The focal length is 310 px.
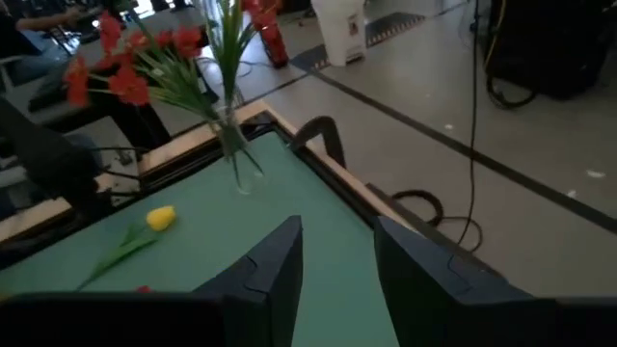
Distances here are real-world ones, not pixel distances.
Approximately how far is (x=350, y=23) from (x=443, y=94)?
1056 millimetres

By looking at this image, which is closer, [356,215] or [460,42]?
[356,215]

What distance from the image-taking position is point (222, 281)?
2.44 inches

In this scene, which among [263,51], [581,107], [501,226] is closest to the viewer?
[501,226]

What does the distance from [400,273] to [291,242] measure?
1.17 inches

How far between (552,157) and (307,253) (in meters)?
1.69

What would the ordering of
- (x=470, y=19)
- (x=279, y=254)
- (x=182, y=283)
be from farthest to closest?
(x=470, y=19), (x=182, y=283), (x=279, y=254)

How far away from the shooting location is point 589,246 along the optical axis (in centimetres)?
119.8

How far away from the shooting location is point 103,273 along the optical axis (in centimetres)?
46.4

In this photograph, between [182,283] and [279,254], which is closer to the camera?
[279,254]

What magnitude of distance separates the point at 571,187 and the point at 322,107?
1.60 metres

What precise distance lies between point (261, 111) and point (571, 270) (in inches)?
49.66

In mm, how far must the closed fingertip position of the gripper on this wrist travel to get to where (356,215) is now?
338

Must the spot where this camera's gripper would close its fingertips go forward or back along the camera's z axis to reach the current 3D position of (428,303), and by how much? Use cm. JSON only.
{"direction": "back", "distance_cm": 4.1}

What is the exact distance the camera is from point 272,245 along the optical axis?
0.08m

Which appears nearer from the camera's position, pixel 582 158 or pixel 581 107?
pixel 582 158

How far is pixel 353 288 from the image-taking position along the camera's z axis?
361 millimetres

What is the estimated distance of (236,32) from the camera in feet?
1.18

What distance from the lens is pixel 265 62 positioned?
3.40 metres

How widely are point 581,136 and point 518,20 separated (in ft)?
2.55

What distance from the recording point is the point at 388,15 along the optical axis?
365.6 centimetres

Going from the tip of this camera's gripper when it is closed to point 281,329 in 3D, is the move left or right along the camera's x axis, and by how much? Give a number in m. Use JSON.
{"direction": "left", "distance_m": 0.017}

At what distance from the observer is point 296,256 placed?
87 mm

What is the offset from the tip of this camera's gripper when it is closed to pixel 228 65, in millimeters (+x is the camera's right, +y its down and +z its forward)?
(-112, -155, 278)

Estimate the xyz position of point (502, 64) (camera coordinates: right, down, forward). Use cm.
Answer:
(128.3, -74.6, 207.8)

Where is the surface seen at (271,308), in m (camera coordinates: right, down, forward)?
(-0.008, 0.026, 0.060)

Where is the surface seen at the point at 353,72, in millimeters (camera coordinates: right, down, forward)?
(372, -905, 2757)
